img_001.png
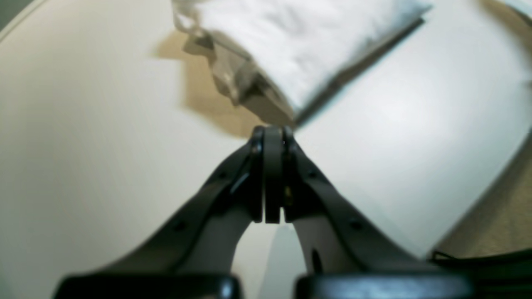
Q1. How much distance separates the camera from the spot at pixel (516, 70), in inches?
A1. 9.1 inches.

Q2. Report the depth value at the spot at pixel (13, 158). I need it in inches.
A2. 10.8 inches.

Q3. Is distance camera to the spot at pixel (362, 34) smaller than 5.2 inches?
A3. No.

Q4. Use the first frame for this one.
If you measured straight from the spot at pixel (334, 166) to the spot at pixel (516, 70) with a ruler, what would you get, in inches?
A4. 8.6 inches.

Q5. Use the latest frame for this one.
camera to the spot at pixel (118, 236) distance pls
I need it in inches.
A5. 8.6 inches.

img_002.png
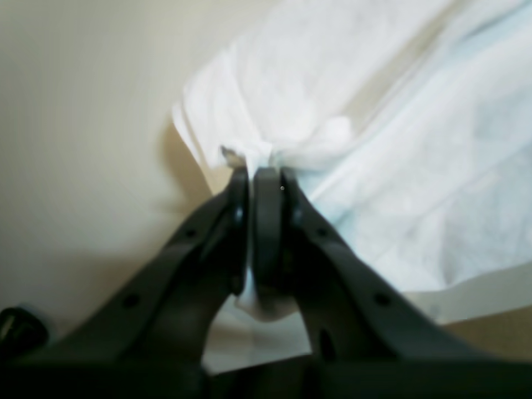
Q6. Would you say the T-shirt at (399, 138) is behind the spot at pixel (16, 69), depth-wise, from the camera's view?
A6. No.

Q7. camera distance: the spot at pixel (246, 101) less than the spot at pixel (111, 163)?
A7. Yes.

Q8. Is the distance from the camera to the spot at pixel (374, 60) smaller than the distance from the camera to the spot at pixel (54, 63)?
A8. Yes.

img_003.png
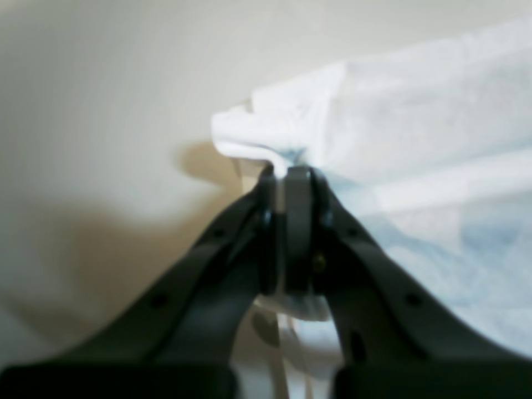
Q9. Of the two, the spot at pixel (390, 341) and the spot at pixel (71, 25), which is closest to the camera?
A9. The spot at pixel (390, 341).

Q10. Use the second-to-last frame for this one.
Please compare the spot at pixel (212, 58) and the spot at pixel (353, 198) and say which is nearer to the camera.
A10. The spot at pixel (353, 198).

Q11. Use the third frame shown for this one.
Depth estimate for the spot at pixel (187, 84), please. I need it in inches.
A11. 5.9 inches.

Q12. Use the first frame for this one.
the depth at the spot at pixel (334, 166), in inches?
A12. 9.0 inches.

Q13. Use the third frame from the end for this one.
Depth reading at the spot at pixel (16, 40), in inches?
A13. 14.5 inches.

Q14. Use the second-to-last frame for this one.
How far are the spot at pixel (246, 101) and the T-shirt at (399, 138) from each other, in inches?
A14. 3.1 inches.

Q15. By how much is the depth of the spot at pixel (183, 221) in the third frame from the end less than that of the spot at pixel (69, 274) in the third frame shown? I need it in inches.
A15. 5.2 inches.

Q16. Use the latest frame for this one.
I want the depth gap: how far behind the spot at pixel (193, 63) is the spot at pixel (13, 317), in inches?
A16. 3.1 inches.

